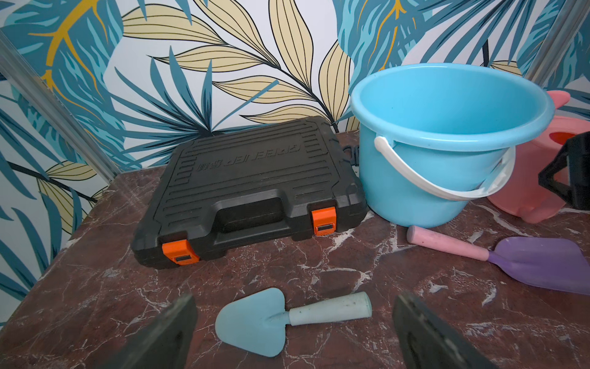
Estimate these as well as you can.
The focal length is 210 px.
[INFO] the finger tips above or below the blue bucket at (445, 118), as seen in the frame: Below
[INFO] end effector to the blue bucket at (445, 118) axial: 0.30 m
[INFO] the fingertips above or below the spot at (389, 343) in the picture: Above
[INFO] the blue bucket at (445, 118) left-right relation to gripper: Right
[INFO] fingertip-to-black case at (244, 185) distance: 0.28 m
